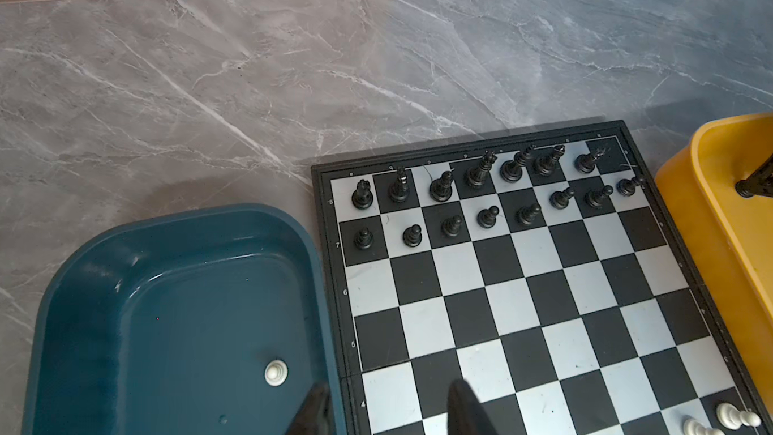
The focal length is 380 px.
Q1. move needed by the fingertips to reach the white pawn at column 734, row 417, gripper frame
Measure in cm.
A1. 25.5 to the right, then 18.0 down, then 11.4 forward

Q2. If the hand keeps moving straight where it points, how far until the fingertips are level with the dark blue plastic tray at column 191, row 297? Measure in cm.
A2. 16.7

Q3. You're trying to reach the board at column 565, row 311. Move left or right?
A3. right

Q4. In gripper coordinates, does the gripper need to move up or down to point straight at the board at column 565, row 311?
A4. down

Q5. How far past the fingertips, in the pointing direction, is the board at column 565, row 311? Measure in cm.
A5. 16.8

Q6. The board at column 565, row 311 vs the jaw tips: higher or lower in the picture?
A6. higher

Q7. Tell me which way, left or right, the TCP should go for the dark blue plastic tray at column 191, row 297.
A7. left

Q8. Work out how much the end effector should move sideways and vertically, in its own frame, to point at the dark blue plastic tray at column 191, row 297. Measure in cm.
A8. 15.1 to the left, then 11.5 down

